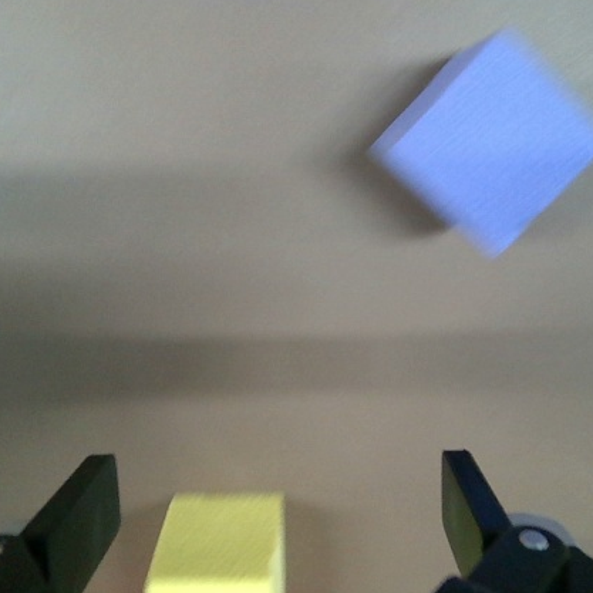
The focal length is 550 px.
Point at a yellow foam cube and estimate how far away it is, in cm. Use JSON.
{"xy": [221, 548], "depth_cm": 26.1}
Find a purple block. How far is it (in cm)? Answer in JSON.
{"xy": [495, 137], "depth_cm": 20.2}
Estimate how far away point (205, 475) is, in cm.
29.4
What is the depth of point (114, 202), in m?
0.261
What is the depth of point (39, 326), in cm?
27.4
